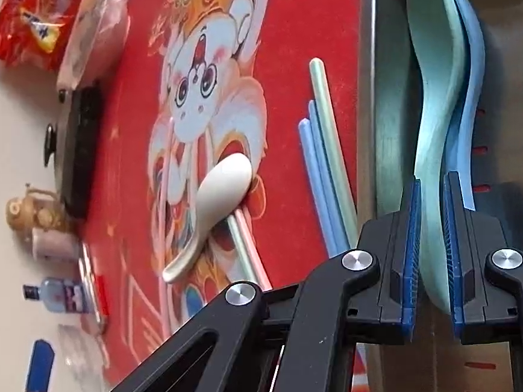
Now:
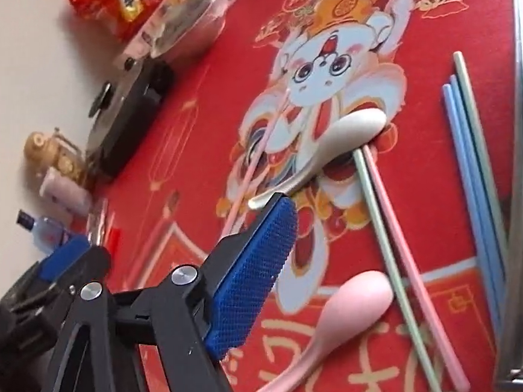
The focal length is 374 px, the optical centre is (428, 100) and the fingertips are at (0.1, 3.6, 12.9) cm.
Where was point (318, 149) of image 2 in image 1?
[196, 215]
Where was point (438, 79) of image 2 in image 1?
[299, 104]
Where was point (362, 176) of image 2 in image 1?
[240, 252]
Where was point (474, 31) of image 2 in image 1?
[341, 11]
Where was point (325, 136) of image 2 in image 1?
[196, 202]
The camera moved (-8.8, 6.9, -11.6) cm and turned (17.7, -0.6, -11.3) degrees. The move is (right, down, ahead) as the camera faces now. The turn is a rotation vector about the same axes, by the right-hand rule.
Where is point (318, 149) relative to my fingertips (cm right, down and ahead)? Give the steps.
Match in image 1: (196, 215)
Lens distortion: too large to triangulate
Depth by eye ≈ 30.7 cm
Right of the camera ≈ -9.3 cm
Down from the camera ≈ 4.2 cm
From the fingertips = (right, down, depth) - fingertips = (-9.3, 4.2, 30.7) - (0.1, 3.6, 12.9) = (-9.4, 0.6, 17.8) cm
Between the fingers? no
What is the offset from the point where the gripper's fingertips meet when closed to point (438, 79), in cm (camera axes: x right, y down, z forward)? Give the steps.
Match in image 1: (299, 104)
Lens distortion: small
With the camera's turn undone = (299, 104) rotated by (-17.7, 0.6, 11.3) degrees = (288, 196)
Shift in x = 288 - 438 = -150 px
Pixels from centre = 288 - 428 = -140 px
Depth = (focal length × move right - pixels from centre × move ahead) / shift = (374 × (-8.8) - (-140) × (-11.6)) / (-150) = (-3291.2 - 1624) / (-150) = -4915.2 / (-150) = 32.8 cm
Right of the camera = (x - centre x) × depth / focal length = (438 - 428) × 32.8 / 374 = 0.9 cm
Down from the camera = (y - centre y) × depth / focal length = (79 - 100) × 32.8 / 374 = -1.8 cm
From the fingertips = (right, down, depth) - fingertips = (0.9, -1.8, 32.8) - (0.1, 3.6, 12.9) = (0.8, -5.4, 19.9) cm
Between the fingers? no
